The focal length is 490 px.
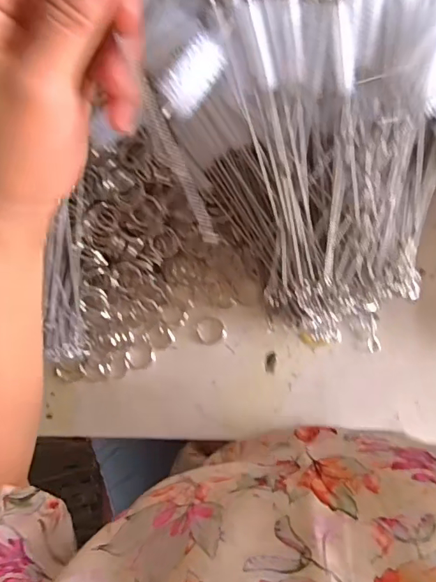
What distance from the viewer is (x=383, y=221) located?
362 millimetres

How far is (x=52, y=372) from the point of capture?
0.438m

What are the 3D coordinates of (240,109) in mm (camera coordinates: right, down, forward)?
(15, -123, 346)

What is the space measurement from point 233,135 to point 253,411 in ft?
0.744

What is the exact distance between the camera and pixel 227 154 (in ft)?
1.229

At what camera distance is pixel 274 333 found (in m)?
0.418

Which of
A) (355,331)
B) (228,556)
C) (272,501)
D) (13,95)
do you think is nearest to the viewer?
(13,95)

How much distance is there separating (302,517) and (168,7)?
0.378m

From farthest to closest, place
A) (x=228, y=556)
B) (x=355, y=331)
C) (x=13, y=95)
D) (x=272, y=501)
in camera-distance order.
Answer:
(x=355, y=331) > (x=272, y=501) > (x=228, y=556) > (x=13, y=95)

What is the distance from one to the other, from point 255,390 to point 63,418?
0.179 metres

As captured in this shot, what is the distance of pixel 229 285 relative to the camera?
42.6 centimetres

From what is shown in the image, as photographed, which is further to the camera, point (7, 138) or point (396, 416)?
point (396, 416)

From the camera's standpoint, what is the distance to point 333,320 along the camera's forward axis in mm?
406

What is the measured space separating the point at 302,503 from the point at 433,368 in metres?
0.213

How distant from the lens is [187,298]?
0.431 metres

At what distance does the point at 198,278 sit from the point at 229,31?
18.7 cm

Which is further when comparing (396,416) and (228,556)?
(396,416)

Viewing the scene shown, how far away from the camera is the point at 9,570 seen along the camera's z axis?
9.64 inches

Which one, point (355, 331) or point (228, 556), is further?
point (355, 331)

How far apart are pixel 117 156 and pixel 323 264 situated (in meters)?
0.188

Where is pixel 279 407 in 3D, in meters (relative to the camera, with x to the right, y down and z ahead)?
(0.054, 0.102, 0.415)

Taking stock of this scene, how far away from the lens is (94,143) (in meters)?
0.396

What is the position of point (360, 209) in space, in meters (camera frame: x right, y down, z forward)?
(0.102, -0.057, 0.355)
